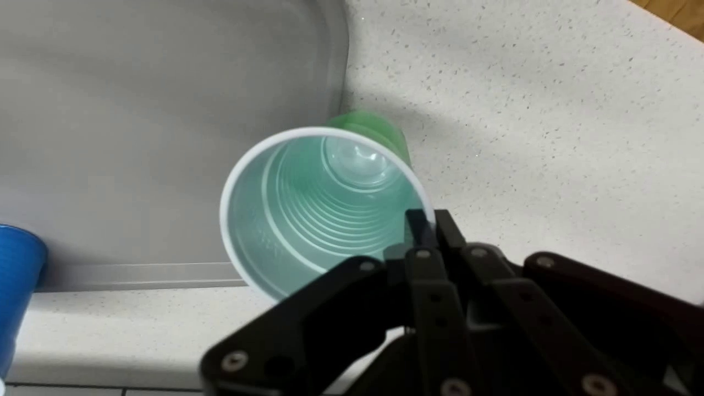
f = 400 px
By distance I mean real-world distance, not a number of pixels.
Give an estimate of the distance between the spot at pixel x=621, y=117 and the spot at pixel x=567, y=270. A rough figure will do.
Just about 31 cm.

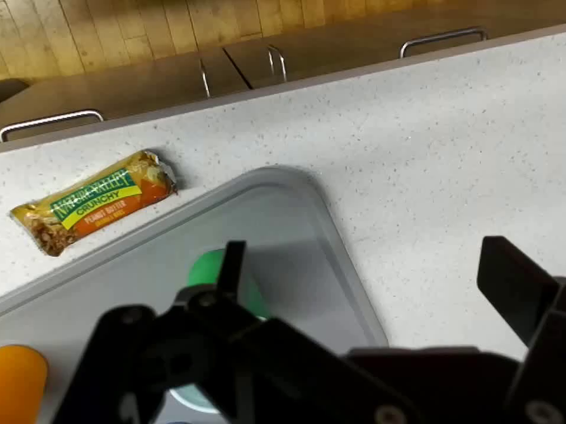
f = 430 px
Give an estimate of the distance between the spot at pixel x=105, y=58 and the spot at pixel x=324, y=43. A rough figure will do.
Just about 59 cm.

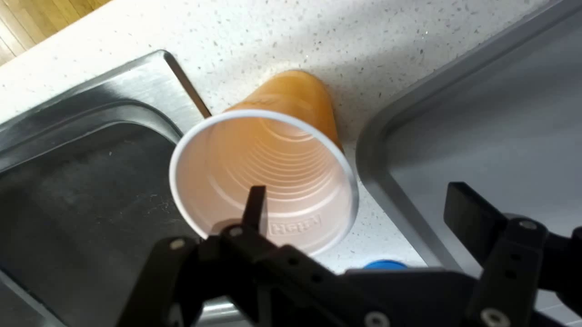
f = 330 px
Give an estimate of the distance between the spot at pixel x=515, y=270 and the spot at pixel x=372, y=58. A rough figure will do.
Just about 18 cm.

